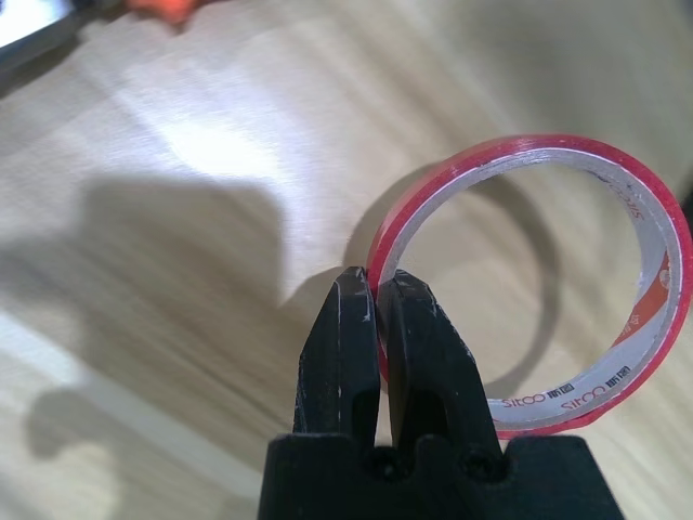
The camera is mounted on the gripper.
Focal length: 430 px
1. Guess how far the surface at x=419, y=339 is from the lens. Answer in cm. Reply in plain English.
Measured from the camera, the surface at x=419, y=339 is 9.4 cm away.
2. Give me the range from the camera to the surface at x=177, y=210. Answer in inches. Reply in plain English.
The camera sees the surface at x=177, y=210 at a depth of 4.5 in.
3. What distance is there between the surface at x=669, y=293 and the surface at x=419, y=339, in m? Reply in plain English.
The surface at x=669, y=293 and the surface at x=419, y=339 are 0.091 m apart.
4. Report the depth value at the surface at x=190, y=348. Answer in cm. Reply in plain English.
The surface at x=190, y=348 sits 11.6 cm from the camera.
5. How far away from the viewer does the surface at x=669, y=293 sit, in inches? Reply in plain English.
From where the picture was taken, the surface at x=669, y=293 is about 5.1 in away.
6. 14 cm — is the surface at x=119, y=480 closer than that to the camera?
yep
